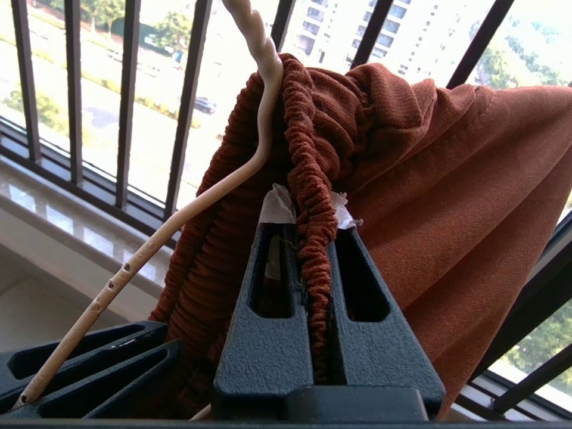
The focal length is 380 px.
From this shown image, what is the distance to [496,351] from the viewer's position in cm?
74.0

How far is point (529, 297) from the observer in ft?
2.163

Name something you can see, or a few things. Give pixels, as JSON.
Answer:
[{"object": "hanger", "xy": [168, 228]}, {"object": "garment", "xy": [423, 178]}]

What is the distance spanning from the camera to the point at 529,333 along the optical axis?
74.1cm

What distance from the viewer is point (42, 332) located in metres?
0.948

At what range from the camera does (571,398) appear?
2.452ft

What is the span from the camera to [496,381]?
766 mm

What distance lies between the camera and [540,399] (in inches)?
29.69
